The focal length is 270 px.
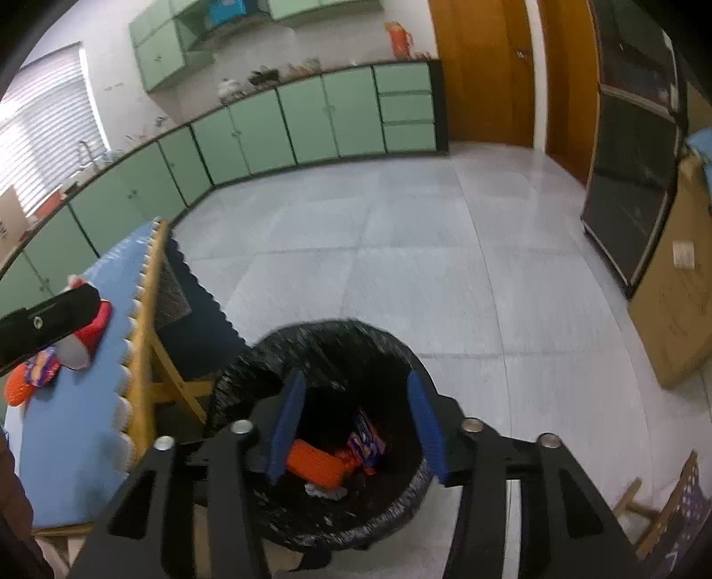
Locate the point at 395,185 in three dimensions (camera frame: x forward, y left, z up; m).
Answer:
(1.504, -0.235, 0.697)

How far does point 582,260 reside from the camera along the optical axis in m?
0.853

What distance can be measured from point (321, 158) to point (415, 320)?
175.0cm

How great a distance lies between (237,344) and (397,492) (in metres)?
0.648

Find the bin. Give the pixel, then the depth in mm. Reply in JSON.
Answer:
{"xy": [392, 352], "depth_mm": 389}

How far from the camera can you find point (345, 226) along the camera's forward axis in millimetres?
1256

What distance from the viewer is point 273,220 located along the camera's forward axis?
1.470 meters

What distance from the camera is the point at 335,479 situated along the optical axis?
422 mm

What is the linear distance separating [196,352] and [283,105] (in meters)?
1.932

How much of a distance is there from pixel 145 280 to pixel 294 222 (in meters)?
1.177

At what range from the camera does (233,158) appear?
6.716ft

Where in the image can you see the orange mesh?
[318,466]

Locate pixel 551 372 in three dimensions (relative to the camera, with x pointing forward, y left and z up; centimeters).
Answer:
(59.9, -54.1, -18.9)

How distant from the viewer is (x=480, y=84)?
1.646m

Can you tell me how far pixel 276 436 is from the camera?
0.238ft

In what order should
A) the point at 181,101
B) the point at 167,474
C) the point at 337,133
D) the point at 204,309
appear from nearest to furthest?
the point at 167,474
the point at 204,309
the point at 337,133
the point at 181,101

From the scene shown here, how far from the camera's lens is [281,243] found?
126.1cm

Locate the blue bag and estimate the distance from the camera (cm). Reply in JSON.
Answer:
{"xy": [367, 441], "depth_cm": 46.1}

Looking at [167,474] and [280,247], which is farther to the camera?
[280,247]

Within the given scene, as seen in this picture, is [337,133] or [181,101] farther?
[181,101]
